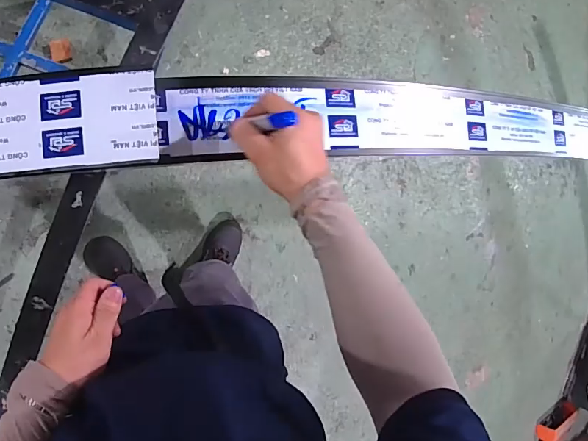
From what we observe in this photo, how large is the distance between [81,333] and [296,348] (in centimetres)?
120.5

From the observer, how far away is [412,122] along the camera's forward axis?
2.062 ft

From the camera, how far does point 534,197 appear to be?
2106 millimetres

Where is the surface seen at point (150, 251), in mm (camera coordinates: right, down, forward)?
(-442, 95, 1344)

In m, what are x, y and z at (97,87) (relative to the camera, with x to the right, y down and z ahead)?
(-0.198, -0.141, 0.423)

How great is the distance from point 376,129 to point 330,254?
0.241 metres

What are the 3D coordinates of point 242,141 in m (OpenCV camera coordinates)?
(-0.051, -0.081, 0.456)

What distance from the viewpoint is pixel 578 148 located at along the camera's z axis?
0.809 metres

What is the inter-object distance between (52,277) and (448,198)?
1.615m

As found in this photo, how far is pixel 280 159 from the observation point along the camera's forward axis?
0.451 meters

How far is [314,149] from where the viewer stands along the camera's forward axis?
0.469m

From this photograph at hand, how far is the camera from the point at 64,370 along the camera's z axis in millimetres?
364

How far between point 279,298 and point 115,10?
1.149 metres

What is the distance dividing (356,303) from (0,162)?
38.5 centimetres

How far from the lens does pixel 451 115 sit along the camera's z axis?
0.659 meters

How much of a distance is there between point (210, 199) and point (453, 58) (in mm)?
1215

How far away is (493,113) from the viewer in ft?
2.280

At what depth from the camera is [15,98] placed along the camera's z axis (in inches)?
15.38
